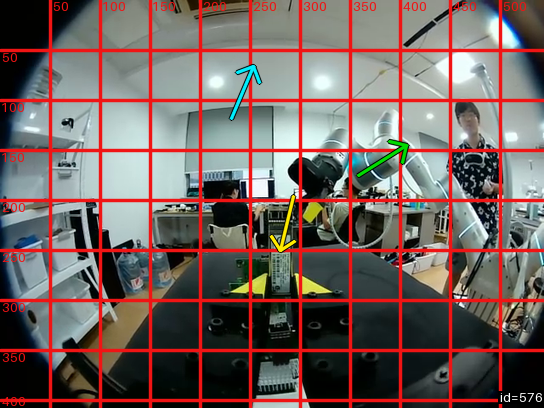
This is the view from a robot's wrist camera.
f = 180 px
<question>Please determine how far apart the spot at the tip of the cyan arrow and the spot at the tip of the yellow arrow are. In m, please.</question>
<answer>2.39 m.</answer>
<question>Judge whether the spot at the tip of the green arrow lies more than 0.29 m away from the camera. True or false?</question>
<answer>True.</answer>
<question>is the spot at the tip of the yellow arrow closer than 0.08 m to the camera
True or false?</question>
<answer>False.</answer>
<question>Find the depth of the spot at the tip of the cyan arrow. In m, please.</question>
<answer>1.69 m.</answer>
